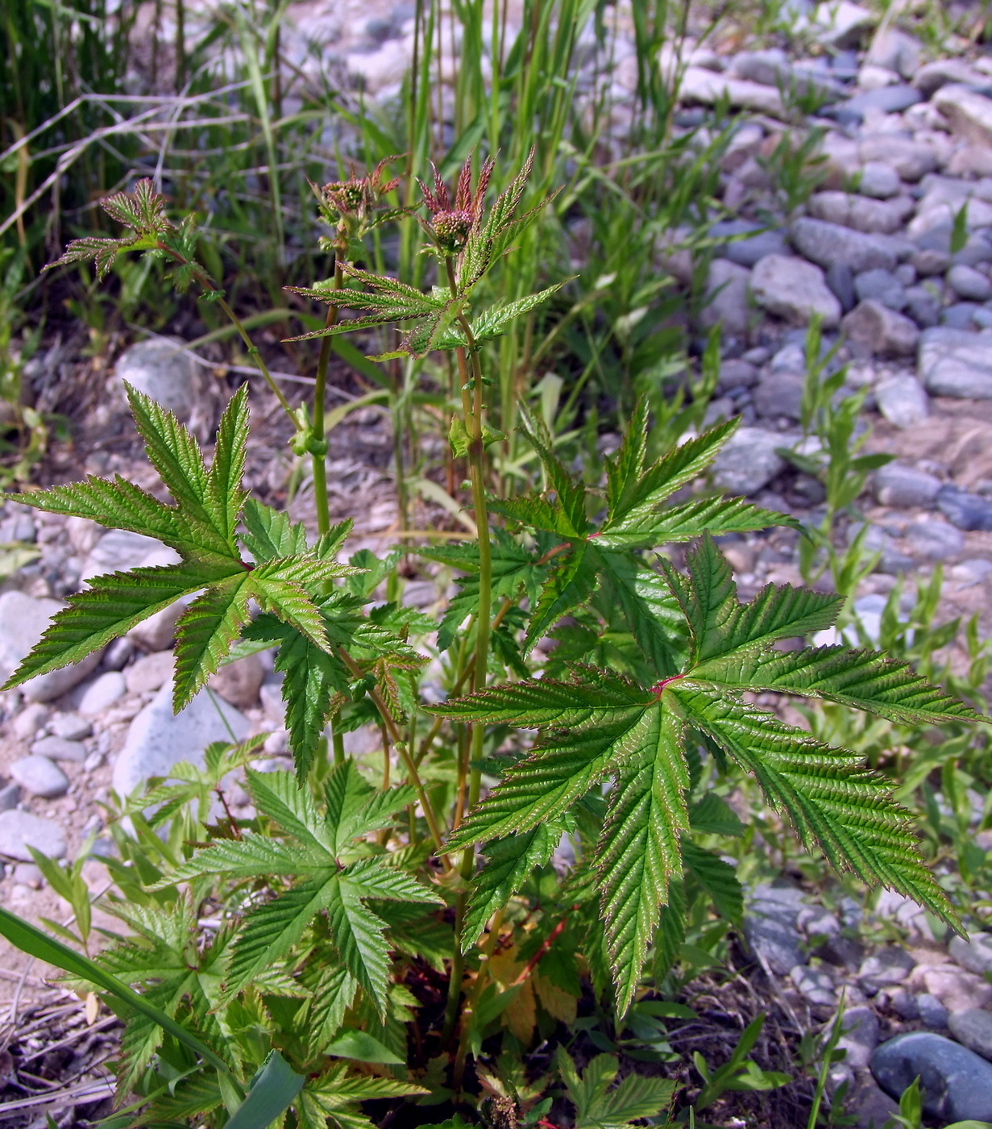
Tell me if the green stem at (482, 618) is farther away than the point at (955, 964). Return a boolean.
False
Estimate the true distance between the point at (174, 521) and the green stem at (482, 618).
12.3 centimeters
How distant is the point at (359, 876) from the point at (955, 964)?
35.6 centimeters
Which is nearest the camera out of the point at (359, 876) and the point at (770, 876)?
The point at (359, 876)
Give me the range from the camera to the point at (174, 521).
53.9 centimeters
